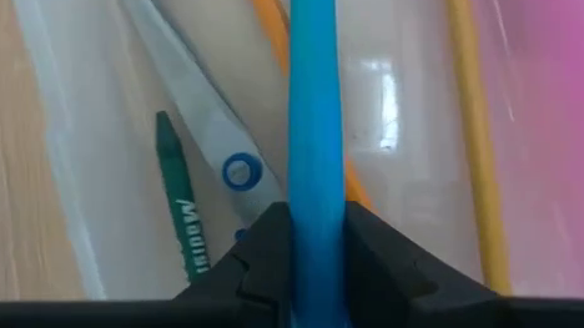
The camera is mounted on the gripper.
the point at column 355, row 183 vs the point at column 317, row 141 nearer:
point at column 317, row 141
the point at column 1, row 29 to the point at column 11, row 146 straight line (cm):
3.8
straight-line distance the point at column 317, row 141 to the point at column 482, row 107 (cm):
6.1
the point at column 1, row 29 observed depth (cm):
12.5
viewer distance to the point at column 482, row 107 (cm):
12.7
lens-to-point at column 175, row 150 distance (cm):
12.2
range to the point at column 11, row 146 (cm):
12.6
